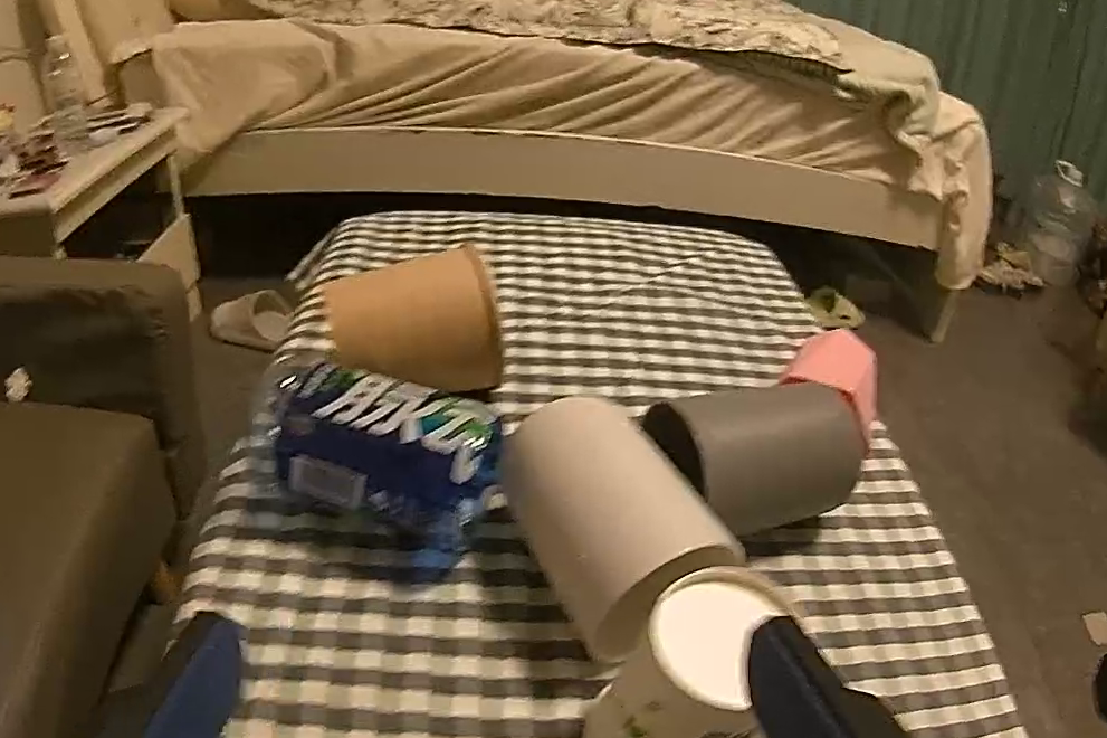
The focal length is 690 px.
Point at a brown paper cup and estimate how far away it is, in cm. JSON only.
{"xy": [421, 321], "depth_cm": 35.0}
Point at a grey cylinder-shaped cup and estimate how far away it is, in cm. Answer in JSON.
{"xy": [770, 457], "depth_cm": 29.2}
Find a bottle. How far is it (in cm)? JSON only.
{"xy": [61, 88], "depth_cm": 82.9}
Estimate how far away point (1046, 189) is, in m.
1.804
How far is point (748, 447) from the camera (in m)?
0.290
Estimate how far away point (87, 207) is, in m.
0.894
